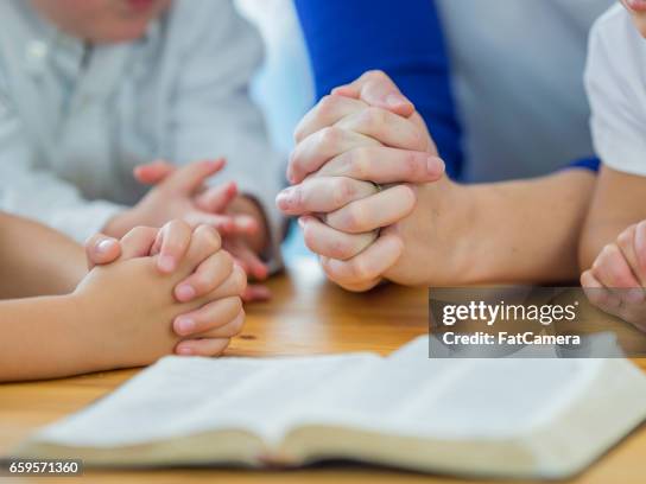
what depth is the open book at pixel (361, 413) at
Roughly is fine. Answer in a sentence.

The distance between the lens and the open book at pixel (361, 413) is 32 inches.

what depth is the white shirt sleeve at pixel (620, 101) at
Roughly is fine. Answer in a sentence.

The distance between the lens and the white shirt sleeve at pixel (620, 101) is 47 inches.

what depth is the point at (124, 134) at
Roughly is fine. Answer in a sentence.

The distance between the lens and the point at (124, 134) is 58 inches.

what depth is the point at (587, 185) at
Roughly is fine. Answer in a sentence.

The distance between the lens and the point at (587, 185) is 48 inches.

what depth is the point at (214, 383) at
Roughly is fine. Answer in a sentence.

The distance between the lens and the point at (214, 383) is 35 inches.

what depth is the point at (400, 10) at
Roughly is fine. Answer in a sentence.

The distance between the lens and the point at (400, 10) is 53 inches.

